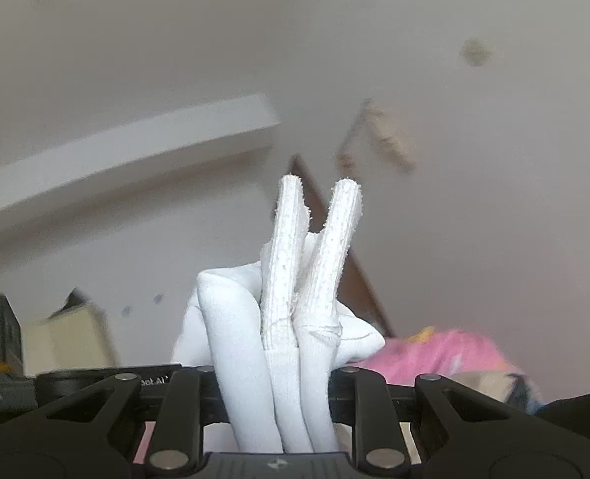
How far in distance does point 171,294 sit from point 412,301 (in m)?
1.76

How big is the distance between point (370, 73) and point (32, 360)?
2468 mm

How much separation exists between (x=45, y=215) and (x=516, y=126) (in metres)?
2.75

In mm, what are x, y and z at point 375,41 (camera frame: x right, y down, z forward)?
(346, -848, 1398)

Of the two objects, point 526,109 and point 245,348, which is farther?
point 526,109

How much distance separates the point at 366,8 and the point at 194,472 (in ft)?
5.61

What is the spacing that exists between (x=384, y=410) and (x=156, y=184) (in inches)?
112.69

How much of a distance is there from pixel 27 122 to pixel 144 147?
0.77 metres

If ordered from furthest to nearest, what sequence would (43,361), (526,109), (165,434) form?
(43,361)
(526,109)
(165,434)

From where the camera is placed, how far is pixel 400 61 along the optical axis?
1.32 m

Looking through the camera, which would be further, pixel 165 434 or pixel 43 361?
pixel 43 361

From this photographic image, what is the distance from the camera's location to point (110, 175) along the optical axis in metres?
2.11

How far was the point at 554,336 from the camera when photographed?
1.04 metres

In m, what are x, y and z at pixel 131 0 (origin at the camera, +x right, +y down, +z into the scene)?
(-0.741, -1.137, 1.344)

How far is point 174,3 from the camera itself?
1.49 metres

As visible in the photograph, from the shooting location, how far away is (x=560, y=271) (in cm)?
98.6

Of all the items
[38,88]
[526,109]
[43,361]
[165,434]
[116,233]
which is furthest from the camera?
[116,233]

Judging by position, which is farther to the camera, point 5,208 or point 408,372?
point 5,208

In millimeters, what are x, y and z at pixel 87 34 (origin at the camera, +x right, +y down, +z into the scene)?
(-975, -1008, 1375)

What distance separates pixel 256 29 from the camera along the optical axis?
6.264 feet

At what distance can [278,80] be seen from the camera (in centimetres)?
222.9

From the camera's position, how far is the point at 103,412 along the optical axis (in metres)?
0.07

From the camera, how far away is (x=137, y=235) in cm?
270.7
